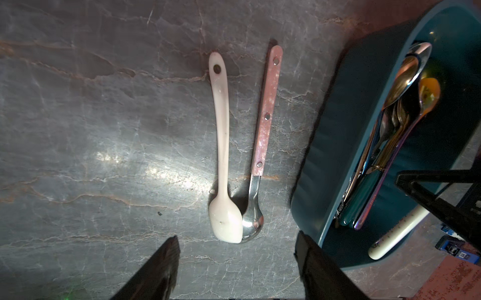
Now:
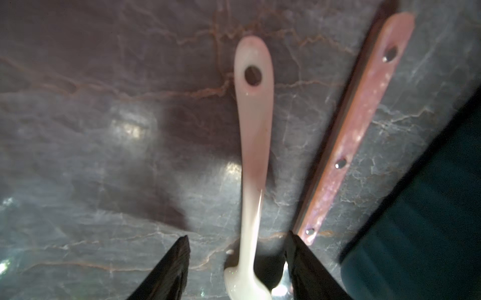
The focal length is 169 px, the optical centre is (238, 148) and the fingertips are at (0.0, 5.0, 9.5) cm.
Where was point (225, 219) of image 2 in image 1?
[208, 161]
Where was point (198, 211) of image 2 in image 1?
[191, 154]
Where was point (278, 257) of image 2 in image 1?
[246, 198]
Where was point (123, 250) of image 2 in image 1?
[141, 185]
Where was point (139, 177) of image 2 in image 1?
[158, 127]
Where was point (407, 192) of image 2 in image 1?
[313, 140]
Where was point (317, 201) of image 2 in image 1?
[259, 141]
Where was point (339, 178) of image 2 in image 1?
[268, 126]
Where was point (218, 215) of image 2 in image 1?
[204, 158]
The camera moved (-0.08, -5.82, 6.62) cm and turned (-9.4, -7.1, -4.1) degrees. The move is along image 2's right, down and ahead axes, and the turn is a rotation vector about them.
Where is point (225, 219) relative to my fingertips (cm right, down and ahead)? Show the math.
Match in image 1: (208, 161)
Lens distortion: small
With the camera's turn undone = (208, 161) rotated by (9.4, 7.1, 4.1) degrees = (229, 132)
Disparity in y = 132 − 219 = -87 px
Pixels from centre = 132 − 148 = -16 px
Depth = (focal length × move down − pixels from centre × move ahead) / disparity = (169 × (-5.82) − (-16) × 6.62) / (-87) = (-983.58 − (-105.92)) / (-87) = -877.66 / (-87) = 10.1 cm
Right of the camera ≈ -0.8 cm
Down from the camera ≈ 3.9 cm
From the fingertips = (right, down, depth) − fingertips = (-0.8, 3.9, 10.1) − (0.0, 5.0, 9.5) = (-0.8, -1.1, 0.6) cm
Between the fingers? maybe
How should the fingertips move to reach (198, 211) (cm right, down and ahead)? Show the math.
Match in image 1: (191, 154)
Lens distortion: small
With the camera's turn undone = (191, 154) rotated by (9.4, 7.1, 4.1) degrees = (213, 124)
Disparity in y = 124 − 211 = -87 px
Pixels from centre = 124 − 148 = -24 px
Depth = (focal length × move down − pixels from centre × move ahead) / disparity = (169 × (-5.82) − (-24) × 6.62) / (-87) = (-983.58 − (-158.88)) / (-87) = -824.7 / (-87) = 9.5 cm
Right of the camera ≈ -2.2 cm
Down from the camera ≈ 3.3 cm
From the fingertips = (right, down, depth) − fingertips = (-2.2, 3.3, 9.5) − (0.0, 5.0, 9.5) = (-2.2, -1.7, 0.0) cm
Between the fingers? maybe
